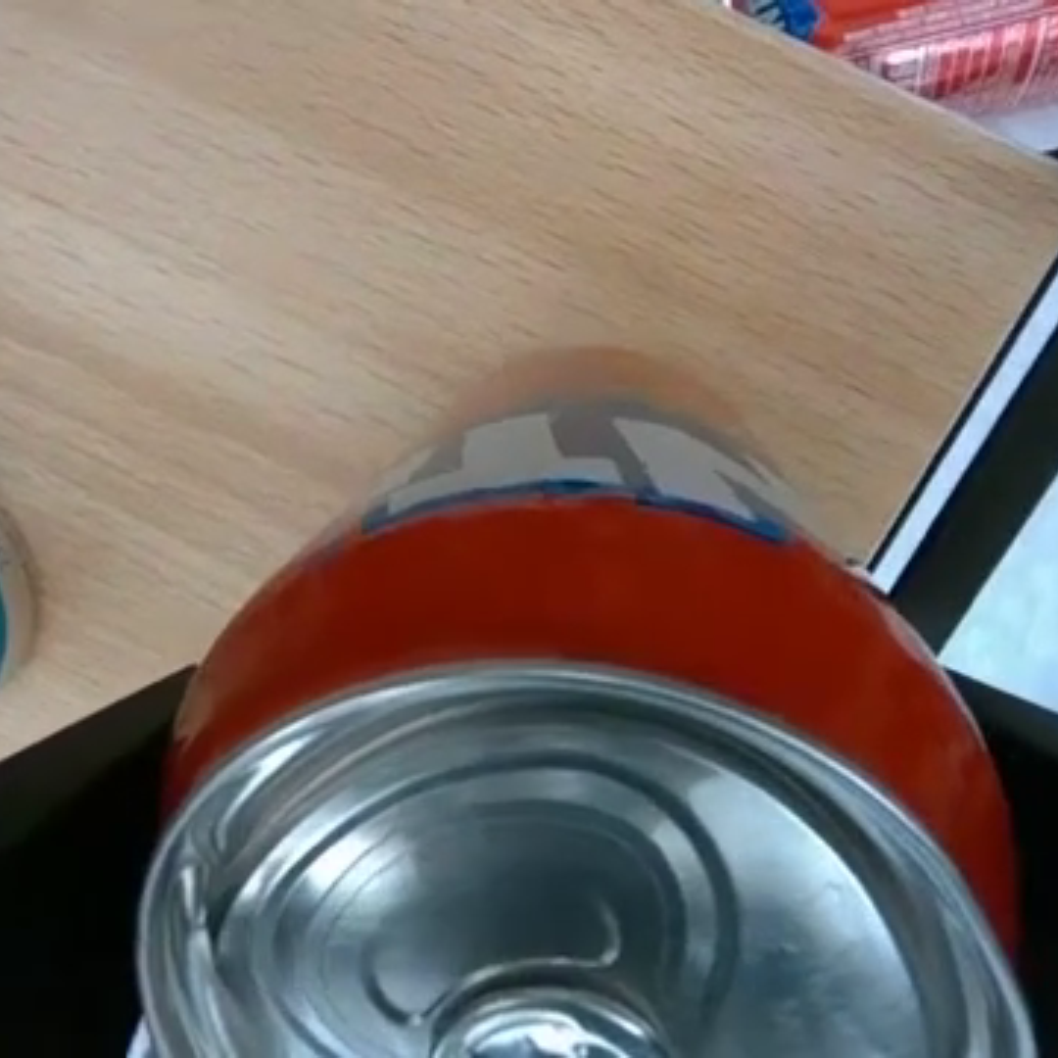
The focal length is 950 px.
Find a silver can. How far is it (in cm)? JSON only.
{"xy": [524, 862], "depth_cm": 7.2}
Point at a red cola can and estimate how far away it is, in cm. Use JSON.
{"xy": [589, 794], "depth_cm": 7.0}
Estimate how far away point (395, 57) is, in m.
0.158
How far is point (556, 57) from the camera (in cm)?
15.4
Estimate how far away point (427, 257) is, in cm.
16.6
